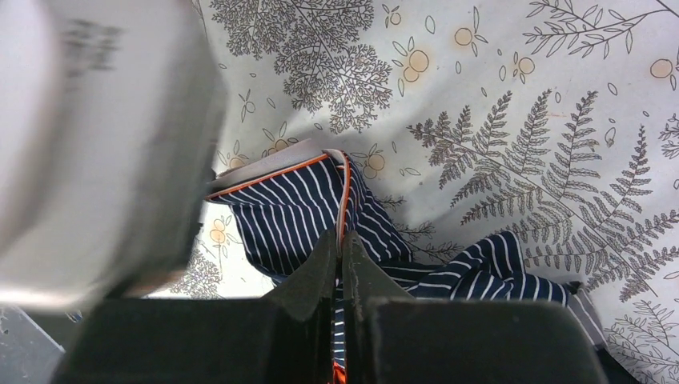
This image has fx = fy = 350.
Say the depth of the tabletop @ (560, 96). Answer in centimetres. 16.9 centimetres
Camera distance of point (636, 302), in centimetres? 19.2 centimetres
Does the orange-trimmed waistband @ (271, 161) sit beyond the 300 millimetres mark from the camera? no
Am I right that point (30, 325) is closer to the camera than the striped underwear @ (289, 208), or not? no
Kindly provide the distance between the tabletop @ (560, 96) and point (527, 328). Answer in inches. 6.9 inches
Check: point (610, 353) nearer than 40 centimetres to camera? yes
